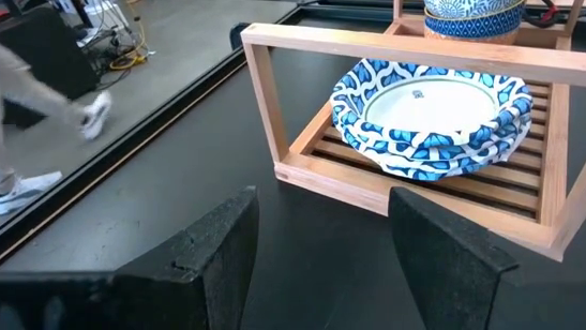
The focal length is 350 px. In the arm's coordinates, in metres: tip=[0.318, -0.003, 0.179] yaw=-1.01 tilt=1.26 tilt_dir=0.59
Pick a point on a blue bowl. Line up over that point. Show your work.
Blue bowl: pixel (500, 23)
Where the gripper would land: below the picture
Offset right in the picture ~ 0.231 m
Offset up in the picture ~ 0.336 m
Picture right, in the arm's axes = (cos(yaw), sin(yaw)) = (cos(-1.01), sin(-1.01)) = (0.532, -0.847)
Picture up, in the arm's axes = (-sin(yaw), cos(yaw)) = (0.847, 0.532)
Move = offset right * picture right + offset up * picture up = 0.231 * (0.532, -0.847) + 0.336 * (0.847, 0.532) = (0.407, -0.017) m
Target = tip + move = (0.318, -0.003) + (0.407, -0.017) = (0.725, -0.020) m
Distance to move = sqrt(0.407**2 + (-0.017)**2) = 0.407 m
Lined up already (within 0.02 m)? 0.407 >= 0.02, so no
